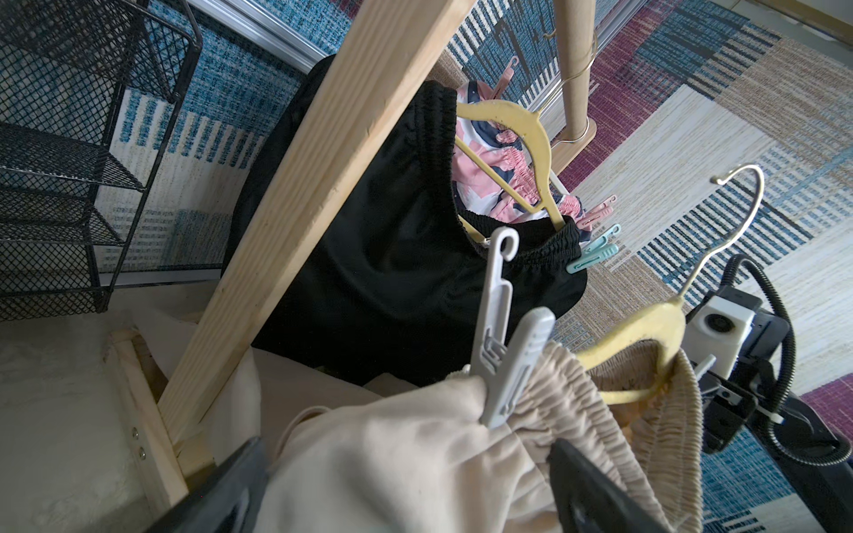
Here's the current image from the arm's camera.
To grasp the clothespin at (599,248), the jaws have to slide right.
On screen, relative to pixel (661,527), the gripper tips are higher.
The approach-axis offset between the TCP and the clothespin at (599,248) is 257 mm.
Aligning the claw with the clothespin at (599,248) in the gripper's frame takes 221 mm right and 61 mm down.
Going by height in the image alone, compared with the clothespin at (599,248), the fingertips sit lower.
